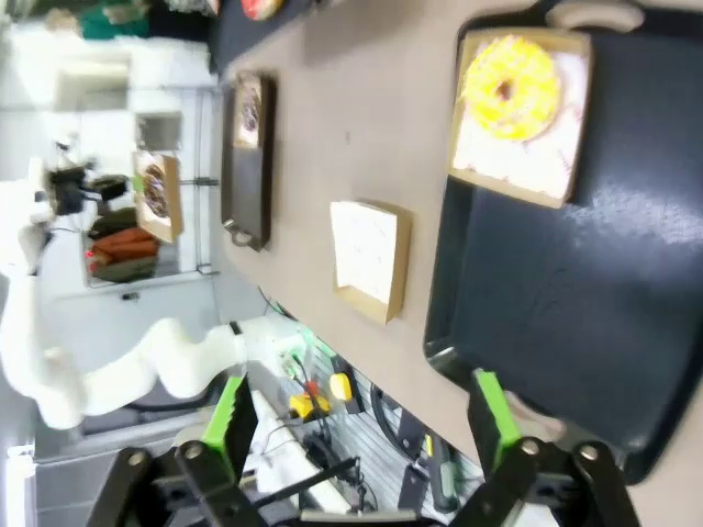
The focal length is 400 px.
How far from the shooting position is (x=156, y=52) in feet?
11.034

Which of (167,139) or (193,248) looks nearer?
(167,139)

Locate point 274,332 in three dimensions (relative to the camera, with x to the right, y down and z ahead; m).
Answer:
(-0.209, 0.156, 1.037)

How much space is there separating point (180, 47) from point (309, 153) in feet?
13.054

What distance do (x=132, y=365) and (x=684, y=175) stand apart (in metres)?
0.960

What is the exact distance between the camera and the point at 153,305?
4.035 m

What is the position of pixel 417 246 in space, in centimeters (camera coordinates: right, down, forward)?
(8.0, -3.3, 48.0)

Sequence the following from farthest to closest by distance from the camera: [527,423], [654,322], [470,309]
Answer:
1. [470,309]
2. [527,423]
3. [654,322]

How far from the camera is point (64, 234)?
3.304 m

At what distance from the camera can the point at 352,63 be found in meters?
0.530

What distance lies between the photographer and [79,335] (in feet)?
11.859

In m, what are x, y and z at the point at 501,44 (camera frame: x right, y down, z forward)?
(0.131, -0.202, 0.294)

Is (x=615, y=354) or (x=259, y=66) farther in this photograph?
(x=259, y=66)

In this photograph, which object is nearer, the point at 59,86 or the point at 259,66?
the point at 259,66

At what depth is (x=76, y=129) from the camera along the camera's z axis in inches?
123.72

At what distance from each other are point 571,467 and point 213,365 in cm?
96.6

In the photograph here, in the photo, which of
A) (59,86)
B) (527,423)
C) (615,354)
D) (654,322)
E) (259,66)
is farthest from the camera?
(59,86)

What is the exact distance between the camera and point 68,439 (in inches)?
121.85

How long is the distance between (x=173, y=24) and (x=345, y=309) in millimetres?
2548

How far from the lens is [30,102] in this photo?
9.082 feet

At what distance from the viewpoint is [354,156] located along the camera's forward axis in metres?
0.559

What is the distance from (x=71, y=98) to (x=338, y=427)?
160.73 inches

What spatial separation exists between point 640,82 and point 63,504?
412.4 cm
